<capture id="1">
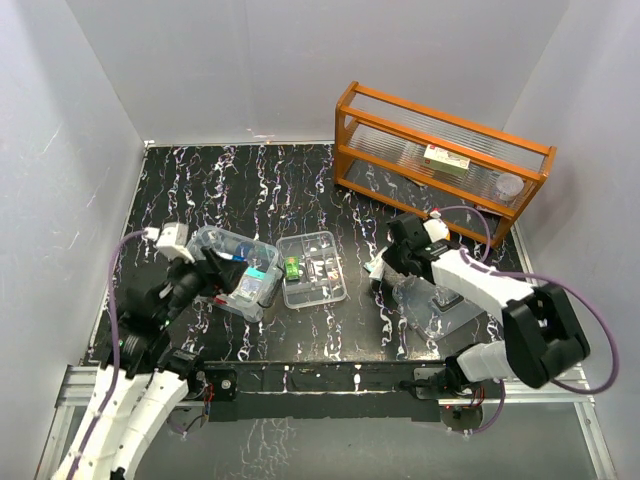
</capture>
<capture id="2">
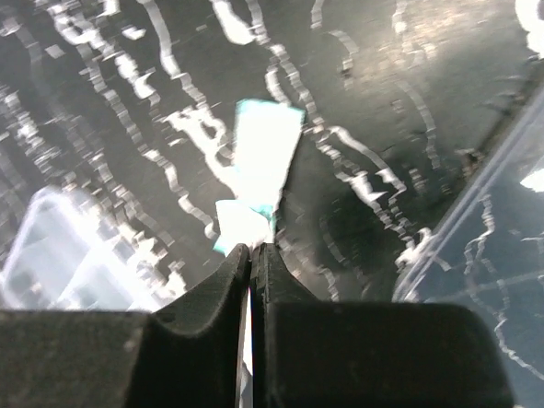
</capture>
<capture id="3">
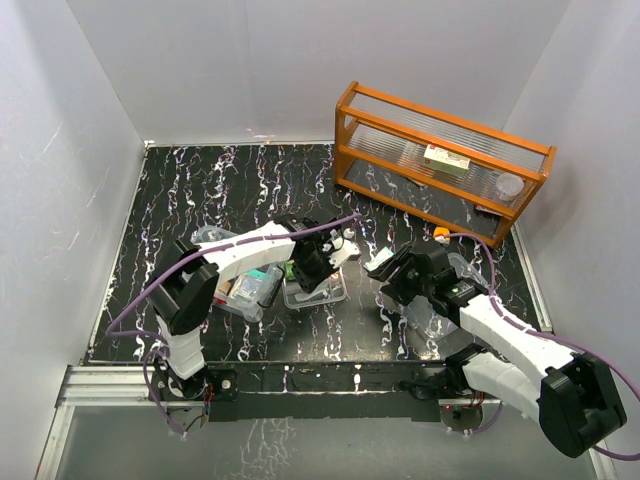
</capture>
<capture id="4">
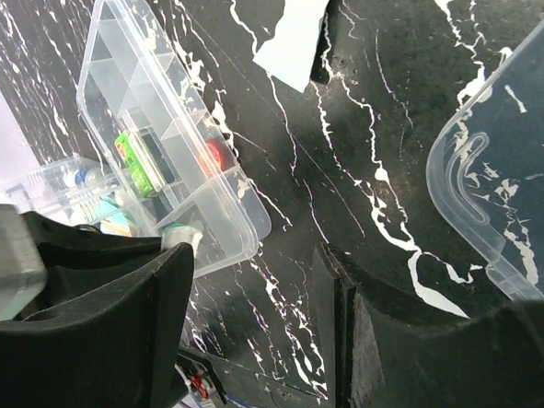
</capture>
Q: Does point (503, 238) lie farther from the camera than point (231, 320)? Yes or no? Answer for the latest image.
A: No
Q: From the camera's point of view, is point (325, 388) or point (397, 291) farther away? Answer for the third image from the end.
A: Point (397, 291)
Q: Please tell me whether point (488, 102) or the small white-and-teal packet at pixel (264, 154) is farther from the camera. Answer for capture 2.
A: The small white-and-teal packet at pixel (264, 154)
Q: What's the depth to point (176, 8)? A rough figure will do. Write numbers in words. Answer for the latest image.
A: Twenty-three centimetres
